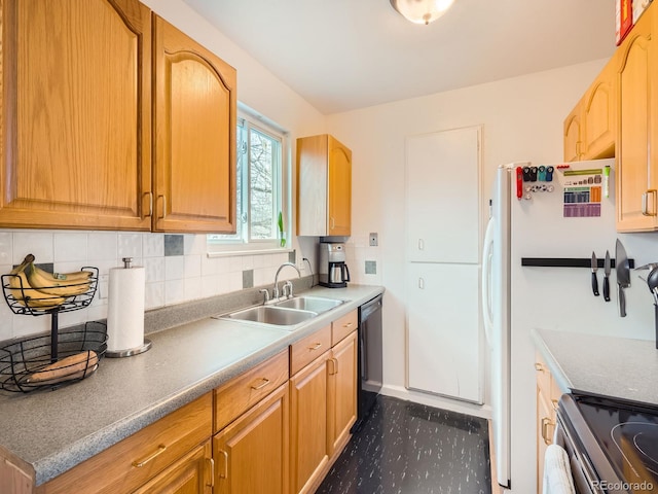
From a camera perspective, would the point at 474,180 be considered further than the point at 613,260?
Yes

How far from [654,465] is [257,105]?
2.31 meters

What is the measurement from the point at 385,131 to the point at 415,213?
0.77 meters

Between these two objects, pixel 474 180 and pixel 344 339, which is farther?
pixel 474 180

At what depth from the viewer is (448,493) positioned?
1.61 m

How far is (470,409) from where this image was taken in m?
2.36

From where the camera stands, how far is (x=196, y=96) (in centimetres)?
124

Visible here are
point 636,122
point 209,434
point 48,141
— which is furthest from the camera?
point 636,122

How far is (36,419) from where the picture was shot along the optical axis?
70cm

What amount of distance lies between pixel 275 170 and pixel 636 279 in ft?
7.05

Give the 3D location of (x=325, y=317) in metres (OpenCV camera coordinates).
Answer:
(-0.02, 0.37, 1.64)

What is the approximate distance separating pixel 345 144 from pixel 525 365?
217 centimetres

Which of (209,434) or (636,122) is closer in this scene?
(209,434)

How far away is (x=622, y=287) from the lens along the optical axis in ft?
4.32

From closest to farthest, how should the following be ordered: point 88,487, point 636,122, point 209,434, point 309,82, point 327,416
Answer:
point 88,487 < point 209,434 < point 636,122 < point 327,416 < point 309,82

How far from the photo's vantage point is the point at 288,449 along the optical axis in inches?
53.0

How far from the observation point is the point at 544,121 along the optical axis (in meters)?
2.15

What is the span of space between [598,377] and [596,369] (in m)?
0.06

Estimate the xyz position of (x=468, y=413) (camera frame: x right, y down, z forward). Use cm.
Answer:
(106, 126, 236)

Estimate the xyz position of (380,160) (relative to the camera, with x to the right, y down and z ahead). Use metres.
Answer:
(0.45, -0.75, 2.69)

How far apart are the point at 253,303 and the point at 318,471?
0.98 meters

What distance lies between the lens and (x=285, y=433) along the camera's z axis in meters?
1.32

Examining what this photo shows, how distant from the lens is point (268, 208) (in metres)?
2.32
